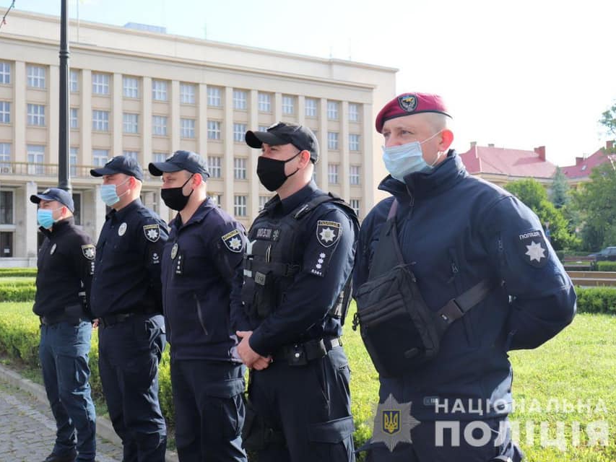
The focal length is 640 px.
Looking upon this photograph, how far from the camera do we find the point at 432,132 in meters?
2.62

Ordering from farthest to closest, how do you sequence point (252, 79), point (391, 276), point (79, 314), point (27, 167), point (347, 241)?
point (252, 79), point (27, 167), point (79, 314), point (347, 241), point (391, 276)

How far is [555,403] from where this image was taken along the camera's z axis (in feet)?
18.6

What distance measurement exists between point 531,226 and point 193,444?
2.57 meters

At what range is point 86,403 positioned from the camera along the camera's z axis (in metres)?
5.16

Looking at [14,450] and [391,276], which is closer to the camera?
[391,276]

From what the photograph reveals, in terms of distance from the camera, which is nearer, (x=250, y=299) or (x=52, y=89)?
(x=250, y=299)

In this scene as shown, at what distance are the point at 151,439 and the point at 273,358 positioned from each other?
175 centimetres

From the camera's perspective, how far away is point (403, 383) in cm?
243

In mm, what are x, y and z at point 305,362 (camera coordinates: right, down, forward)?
(-11, 644, 3151)

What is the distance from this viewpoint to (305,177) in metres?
3.56

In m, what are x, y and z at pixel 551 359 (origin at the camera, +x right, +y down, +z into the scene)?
(3.02, 1.60, 7.99)

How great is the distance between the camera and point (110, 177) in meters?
5.08

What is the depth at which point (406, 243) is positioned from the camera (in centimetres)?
249

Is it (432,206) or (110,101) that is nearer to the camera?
(432,206)

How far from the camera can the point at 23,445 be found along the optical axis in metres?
6.05

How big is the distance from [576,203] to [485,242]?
1845 inches

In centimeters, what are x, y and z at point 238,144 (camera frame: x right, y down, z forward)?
(-731, -917, 6747)

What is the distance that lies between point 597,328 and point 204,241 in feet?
30.6

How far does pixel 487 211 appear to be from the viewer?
2.38m

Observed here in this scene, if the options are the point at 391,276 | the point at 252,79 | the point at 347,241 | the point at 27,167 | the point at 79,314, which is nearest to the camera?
the point at 391,276

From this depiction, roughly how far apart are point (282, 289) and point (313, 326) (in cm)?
25

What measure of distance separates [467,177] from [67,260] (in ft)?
13.1
